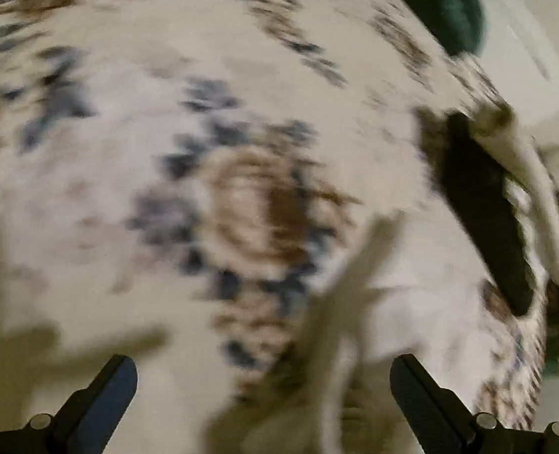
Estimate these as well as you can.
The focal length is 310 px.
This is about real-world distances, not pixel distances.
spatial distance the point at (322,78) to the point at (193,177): 22 cm
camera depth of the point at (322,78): 35 cm
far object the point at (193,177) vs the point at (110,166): the point at (193,177)
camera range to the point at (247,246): 24 cm
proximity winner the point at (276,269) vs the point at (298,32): the point at (276,269)
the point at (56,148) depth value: 17 cm
